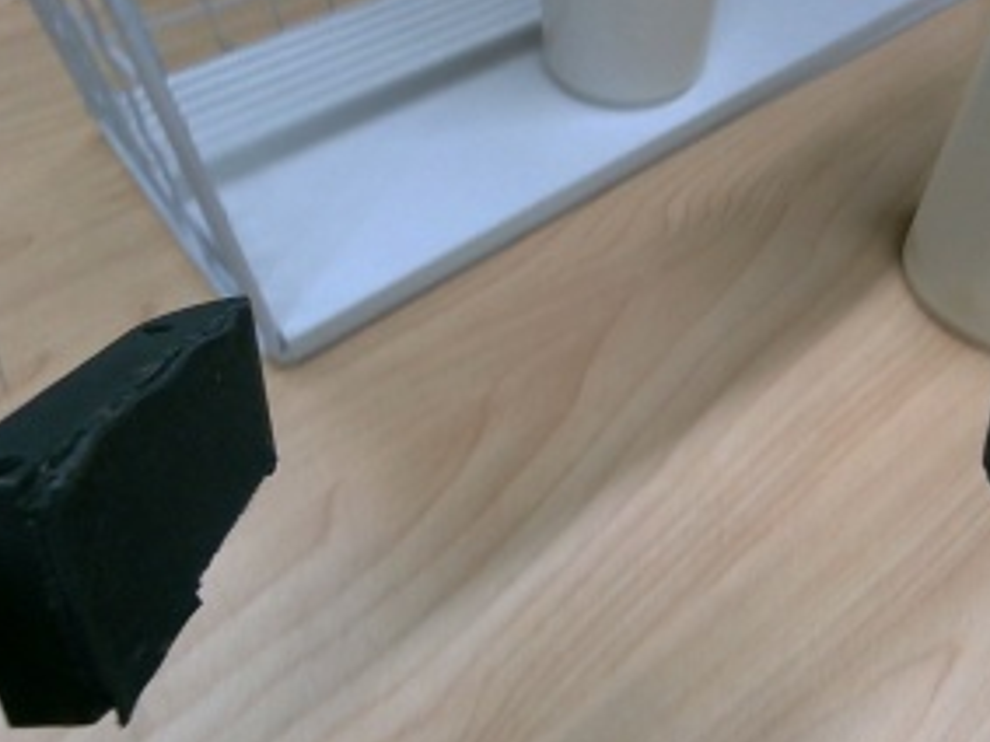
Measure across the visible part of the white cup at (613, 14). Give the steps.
True size ≈ 6.1 cm
Edge pixels: (543, 14), (711, 14)
Size in pixels = 711 − 543 = 168 px
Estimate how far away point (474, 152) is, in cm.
27.6
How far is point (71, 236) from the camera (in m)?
0.264
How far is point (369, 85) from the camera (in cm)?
30.0
